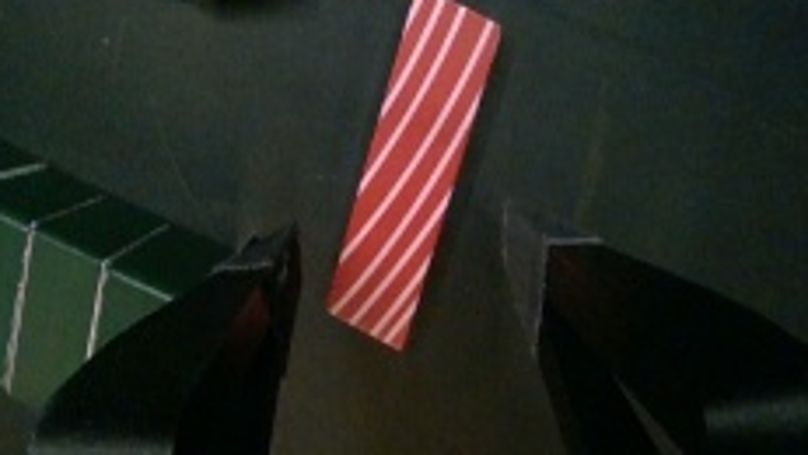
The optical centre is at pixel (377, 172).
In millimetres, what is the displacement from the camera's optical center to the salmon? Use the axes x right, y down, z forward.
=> (9, -2, 140)
